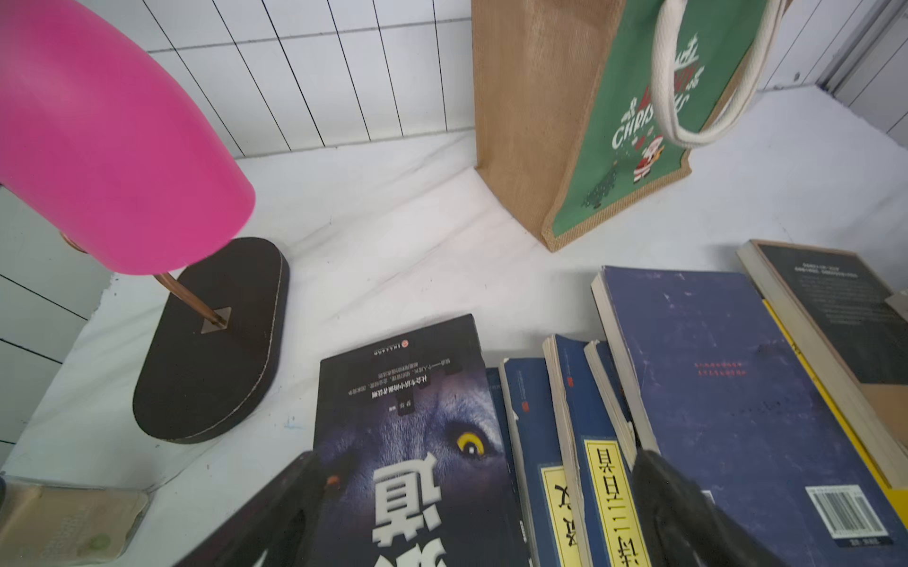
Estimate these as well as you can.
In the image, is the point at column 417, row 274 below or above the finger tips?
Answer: In the image, the point at column 417, row 274 is above the finger tips.
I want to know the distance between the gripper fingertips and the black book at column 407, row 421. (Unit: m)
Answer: Something like 0.161m.
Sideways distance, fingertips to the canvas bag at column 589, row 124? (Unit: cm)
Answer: 9.9cm right, roughly.
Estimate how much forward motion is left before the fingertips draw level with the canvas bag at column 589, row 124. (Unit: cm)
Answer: That'd be 23.1cm.
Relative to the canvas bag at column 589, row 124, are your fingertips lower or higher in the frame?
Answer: The fingertips are lower in the frame.
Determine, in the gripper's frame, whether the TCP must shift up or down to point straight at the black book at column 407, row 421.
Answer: It's down in the gripper's frame.
